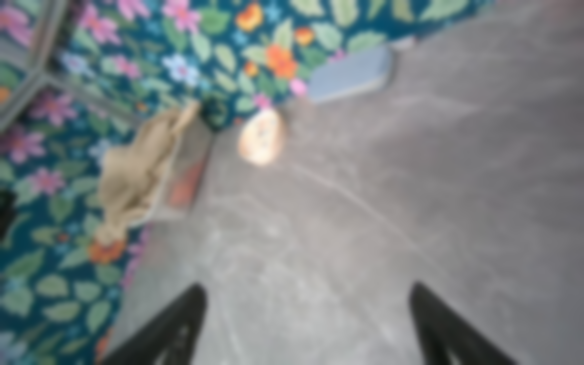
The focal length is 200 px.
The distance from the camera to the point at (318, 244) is 32.0 cm.
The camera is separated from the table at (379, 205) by 29.2 cm.
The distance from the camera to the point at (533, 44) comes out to 26.5 cm.
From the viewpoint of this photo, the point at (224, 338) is 34.9 cm away.
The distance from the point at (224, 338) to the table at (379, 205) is 33.4 cm.
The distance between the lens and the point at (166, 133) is 53.1 cm.
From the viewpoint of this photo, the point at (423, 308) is 7.9 cm away.
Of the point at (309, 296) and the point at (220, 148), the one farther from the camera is the point at (220, 148).
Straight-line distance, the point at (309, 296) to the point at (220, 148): 48.8 cm.
